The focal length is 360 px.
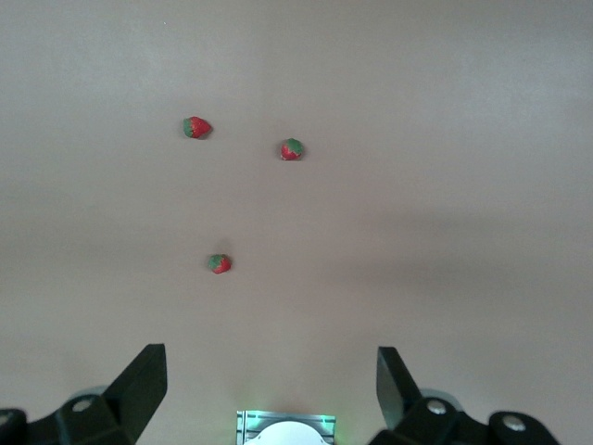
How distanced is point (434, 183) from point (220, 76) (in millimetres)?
375

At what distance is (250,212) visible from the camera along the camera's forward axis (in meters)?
0.595

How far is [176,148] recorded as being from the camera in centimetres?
56.6

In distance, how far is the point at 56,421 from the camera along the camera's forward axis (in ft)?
0.331

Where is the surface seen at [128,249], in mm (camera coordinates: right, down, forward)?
(-293, 44, 612)

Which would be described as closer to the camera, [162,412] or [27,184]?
[27,184]

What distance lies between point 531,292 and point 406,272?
0.763 feet

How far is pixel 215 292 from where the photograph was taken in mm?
634

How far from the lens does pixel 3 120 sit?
0.553 m

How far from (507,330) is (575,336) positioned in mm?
131

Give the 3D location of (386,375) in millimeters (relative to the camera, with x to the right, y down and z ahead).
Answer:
(32, 55, 130)

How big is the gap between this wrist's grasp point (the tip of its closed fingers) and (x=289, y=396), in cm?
59.9

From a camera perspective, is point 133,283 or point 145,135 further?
point 133,283

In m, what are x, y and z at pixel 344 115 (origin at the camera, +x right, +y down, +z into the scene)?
(0.070, -0.168, 0.553)

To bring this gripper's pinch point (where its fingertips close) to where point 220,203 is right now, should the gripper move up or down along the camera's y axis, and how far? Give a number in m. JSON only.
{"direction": "up", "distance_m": 0.093}

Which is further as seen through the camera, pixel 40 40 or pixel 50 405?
pixel 50 405

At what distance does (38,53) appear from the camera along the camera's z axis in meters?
0.527

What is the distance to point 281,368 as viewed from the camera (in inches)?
26.70

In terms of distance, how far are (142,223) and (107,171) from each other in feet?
0.327

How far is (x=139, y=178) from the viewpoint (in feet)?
1.899

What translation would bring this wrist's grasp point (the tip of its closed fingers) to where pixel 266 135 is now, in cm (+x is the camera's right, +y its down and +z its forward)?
(-4.0, -19.8, 39.8)

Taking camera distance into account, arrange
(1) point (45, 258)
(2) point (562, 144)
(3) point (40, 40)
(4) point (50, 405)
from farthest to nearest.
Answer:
(4) point (50, 405)
(1) point (45, 258)
(2) point (562, 144)
(3) point (40, 40)

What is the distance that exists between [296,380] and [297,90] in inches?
20.60

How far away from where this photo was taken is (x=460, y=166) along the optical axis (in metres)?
0.575

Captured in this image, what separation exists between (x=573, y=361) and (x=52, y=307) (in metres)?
0.973

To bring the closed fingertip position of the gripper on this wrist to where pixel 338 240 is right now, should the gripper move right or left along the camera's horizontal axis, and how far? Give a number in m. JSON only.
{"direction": "right", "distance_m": 0.078}

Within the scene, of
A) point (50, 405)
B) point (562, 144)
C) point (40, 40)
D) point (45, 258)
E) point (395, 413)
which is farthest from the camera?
point (50, 405)
